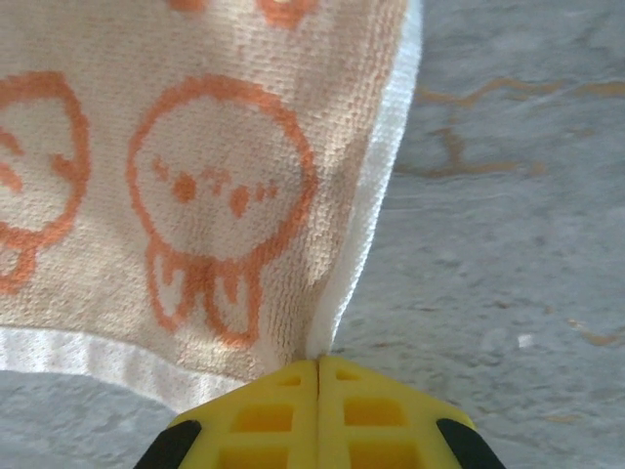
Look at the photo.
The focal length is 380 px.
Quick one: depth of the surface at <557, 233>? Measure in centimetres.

8.0 centimetres

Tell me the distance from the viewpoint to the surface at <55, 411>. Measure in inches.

4.7 inches

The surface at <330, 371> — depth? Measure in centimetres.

8.3 centimetres

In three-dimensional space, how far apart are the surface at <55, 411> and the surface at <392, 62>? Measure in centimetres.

14.1 centimetres

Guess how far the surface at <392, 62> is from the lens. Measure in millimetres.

77 millimetres

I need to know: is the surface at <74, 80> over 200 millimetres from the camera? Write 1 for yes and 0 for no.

0

